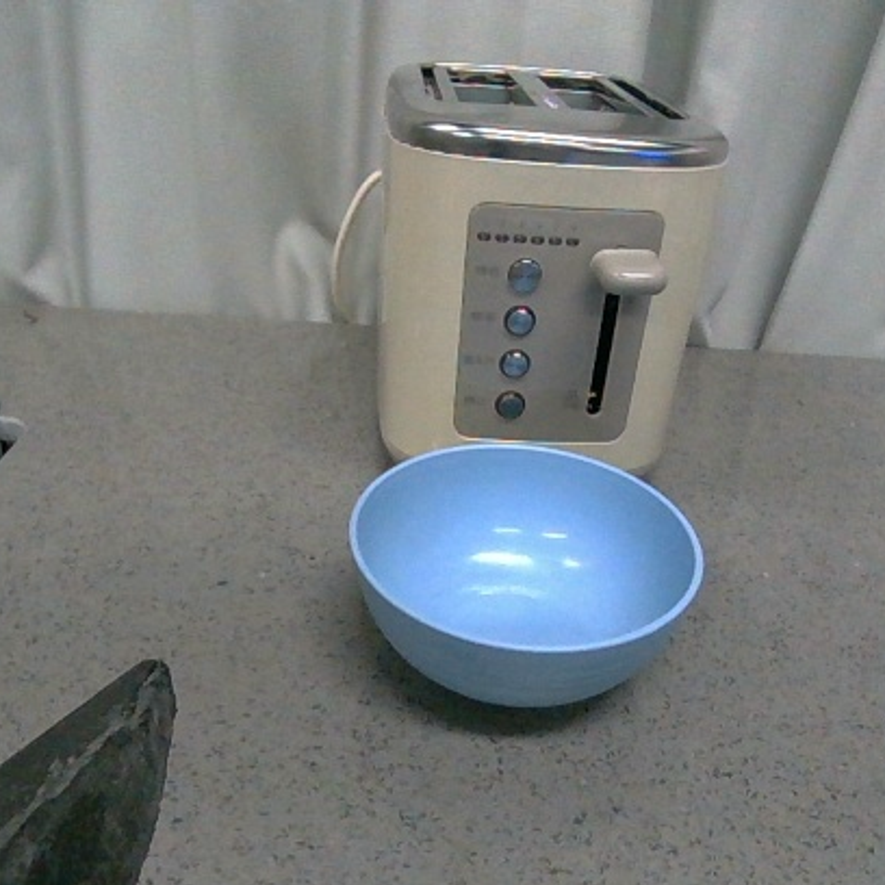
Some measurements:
Can you see if the toaster is left of the fingertips?
=> no
would 60 cm of forward travel leave the gripper short of the blue bowl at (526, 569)
=> no
gripper pushed 50 cm where it points... still short of the toaster?
=> no
